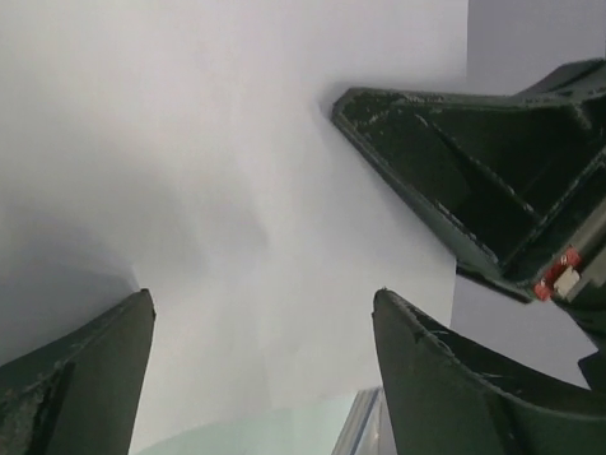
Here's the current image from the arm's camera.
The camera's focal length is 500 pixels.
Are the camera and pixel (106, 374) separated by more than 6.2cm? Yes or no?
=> yes
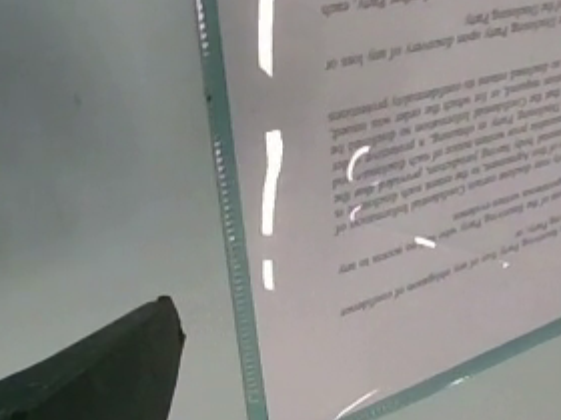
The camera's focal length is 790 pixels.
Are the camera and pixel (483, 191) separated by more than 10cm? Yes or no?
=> yes
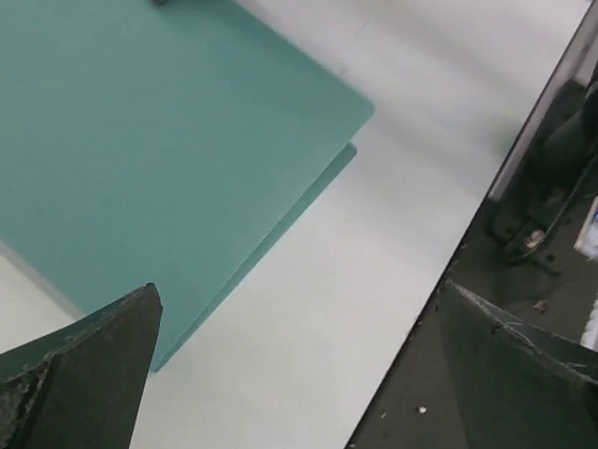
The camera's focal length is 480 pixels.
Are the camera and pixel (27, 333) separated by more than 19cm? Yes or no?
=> yes
